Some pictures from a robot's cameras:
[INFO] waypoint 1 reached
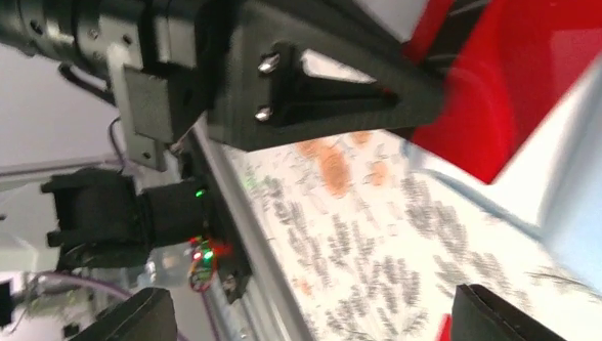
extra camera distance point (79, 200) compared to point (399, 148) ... 16 cm.
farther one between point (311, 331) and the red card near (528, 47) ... Point (311, 331).
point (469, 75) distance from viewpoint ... 15 cm.
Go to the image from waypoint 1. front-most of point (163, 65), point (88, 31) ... Point (163, 65).
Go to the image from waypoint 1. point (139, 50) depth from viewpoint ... 12 cm.
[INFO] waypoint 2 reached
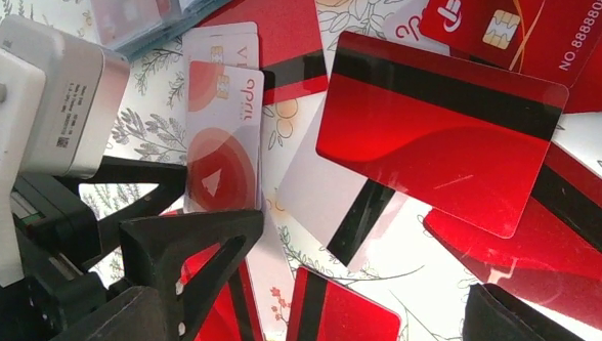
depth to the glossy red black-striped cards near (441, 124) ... 16 cm.
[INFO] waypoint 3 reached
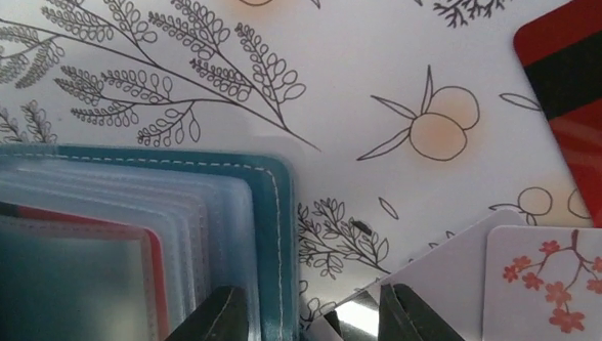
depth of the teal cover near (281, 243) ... 10 cm.
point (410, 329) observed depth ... 7 cm.
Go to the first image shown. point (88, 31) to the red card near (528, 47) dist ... 15 cm.
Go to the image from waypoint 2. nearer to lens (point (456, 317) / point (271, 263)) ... Point (456, 317).
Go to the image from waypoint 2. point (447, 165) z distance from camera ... 16 cm.
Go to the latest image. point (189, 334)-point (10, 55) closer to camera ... Point (189, 334).
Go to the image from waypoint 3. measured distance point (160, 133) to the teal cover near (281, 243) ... 4 cm.
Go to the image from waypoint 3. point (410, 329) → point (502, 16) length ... 6 cm.
